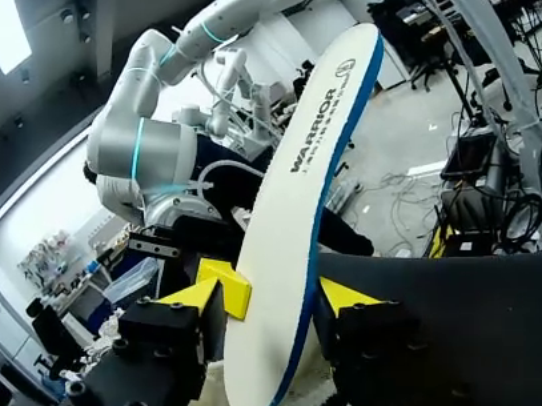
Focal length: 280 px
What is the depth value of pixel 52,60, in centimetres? 256.2
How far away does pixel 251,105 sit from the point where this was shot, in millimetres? 1817
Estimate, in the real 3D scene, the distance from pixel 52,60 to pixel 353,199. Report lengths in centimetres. 404.0
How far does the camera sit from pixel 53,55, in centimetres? 250.0
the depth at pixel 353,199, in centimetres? 205.1
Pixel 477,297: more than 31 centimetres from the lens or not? No
